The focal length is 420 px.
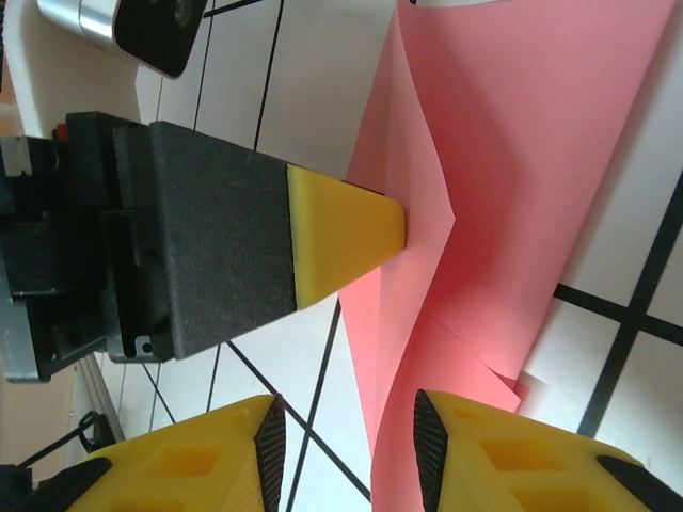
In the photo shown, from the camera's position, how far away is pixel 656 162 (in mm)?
95

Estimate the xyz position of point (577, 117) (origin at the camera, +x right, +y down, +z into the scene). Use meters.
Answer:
(0.061, -0.037, 0.108)

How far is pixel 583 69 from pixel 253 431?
0.116 m

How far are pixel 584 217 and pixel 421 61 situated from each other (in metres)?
0.080

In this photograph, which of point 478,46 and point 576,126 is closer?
point 576,126

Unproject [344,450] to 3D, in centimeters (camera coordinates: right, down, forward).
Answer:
(0.1, 7.8, 17.3)

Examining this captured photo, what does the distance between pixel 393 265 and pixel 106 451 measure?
9.1 centimetres

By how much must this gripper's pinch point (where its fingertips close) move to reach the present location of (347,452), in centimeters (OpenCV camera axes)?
(0.0, 4.4, 7.8)

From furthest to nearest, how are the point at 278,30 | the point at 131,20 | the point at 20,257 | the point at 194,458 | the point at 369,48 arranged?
the point at 278,30, the point at 369,48, the point at 131,20, the point at 20,257, the point at 194,458

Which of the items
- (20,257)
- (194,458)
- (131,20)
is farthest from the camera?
(131,20)

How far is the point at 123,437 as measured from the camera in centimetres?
44.0

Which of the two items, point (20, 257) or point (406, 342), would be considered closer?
point (20, 257)

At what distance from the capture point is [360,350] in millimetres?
168

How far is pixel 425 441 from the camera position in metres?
0.087

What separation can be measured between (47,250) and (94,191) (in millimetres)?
20

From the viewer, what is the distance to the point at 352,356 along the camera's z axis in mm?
171

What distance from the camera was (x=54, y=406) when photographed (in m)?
0.672

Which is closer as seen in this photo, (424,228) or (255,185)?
(255,185)

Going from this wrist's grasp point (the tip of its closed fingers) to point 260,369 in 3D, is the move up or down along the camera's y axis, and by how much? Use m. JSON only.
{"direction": "down", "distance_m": 0.024}

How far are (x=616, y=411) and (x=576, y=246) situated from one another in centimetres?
4.1

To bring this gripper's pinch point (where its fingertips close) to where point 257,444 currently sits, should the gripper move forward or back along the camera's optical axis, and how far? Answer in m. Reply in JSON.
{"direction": "back", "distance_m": 0.020}

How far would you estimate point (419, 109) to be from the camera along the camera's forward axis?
5.35 inches

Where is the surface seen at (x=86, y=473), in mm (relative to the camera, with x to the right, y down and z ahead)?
(-37, 31, 61)

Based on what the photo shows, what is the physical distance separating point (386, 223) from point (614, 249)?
57 mm

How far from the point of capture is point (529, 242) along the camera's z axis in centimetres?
11.7

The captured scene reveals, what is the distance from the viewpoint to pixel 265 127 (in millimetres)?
232

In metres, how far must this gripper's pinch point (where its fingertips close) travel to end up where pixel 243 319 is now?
0.035
